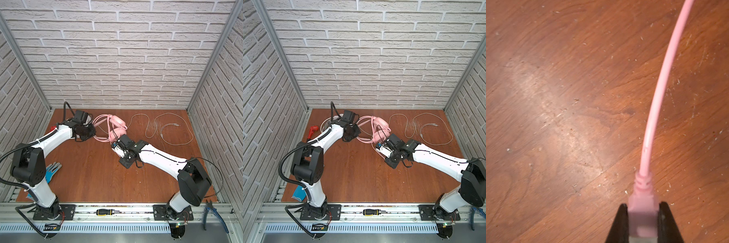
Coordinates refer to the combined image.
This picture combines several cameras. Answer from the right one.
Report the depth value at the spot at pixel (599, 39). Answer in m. 0.175 m.
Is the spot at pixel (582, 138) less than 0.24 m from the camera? Yep.
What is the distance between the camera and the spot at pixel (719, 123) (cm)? 16.8 cm.
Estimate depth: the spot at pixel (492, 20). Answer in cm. 18.9 cm.
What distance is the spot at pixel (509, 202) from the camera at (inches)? 8.6 in.
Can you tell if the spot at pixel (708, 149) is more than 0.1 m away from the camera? Yep.
